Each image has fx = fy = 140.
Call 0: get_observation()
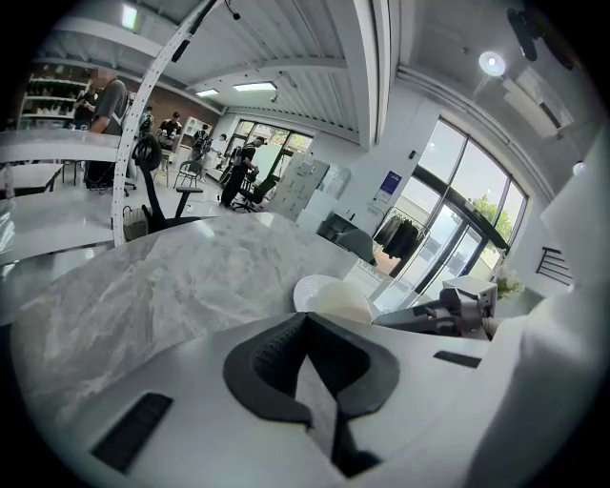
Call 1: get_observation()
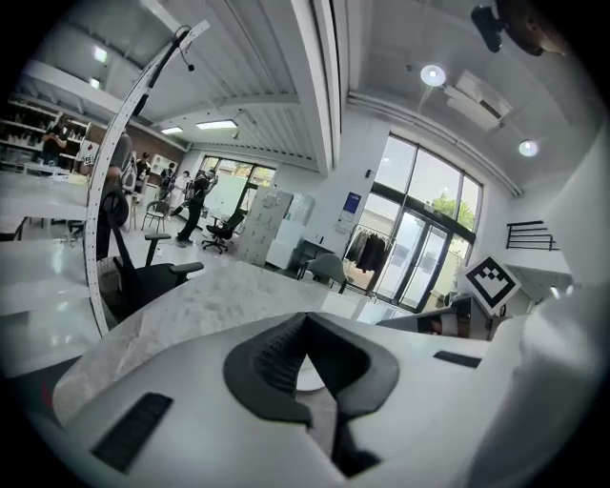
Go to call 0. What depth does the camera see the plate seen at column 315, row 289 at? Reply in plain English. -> 0.23 m, roughly.
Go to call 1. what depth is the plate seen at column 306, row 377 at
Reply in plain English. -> 0.19 m, roughly.
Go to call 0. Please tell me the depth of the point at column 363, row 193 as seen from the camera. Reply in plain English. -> The depth is 2.95 m.
